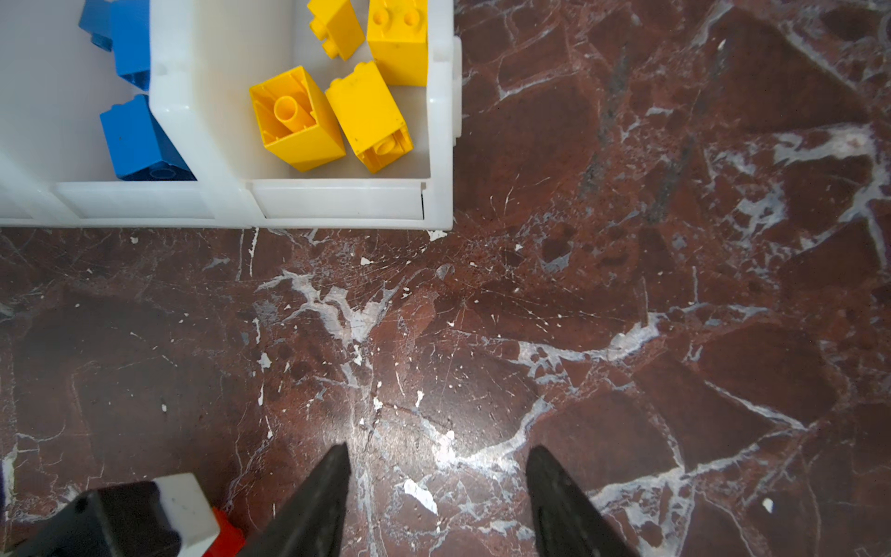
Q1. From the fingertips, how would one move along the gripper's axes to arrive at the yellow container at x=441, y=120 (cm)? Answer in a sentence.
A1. Go 0.1 centimetres to the right, 8.5 centimetres up and 8.0 centimetres forward.

